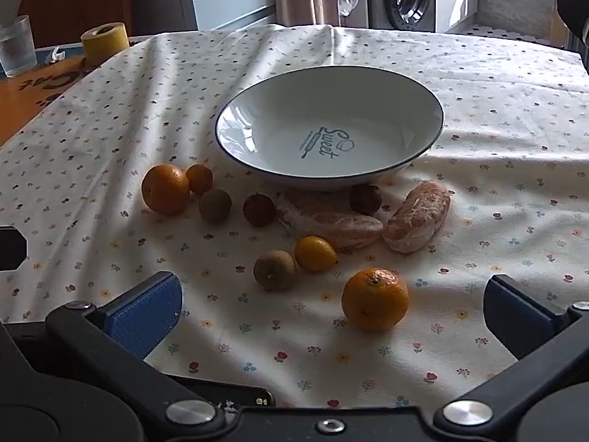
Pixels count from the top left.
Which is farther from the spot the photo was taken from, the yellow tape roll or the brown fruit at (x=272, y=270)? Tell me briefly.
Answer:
The yellow tape roll, I'd say.
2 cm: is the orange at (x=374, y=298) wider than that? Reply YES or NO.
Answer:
YES.
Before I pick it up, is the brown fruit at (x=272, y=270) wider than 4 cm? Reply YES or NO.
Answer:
NO.
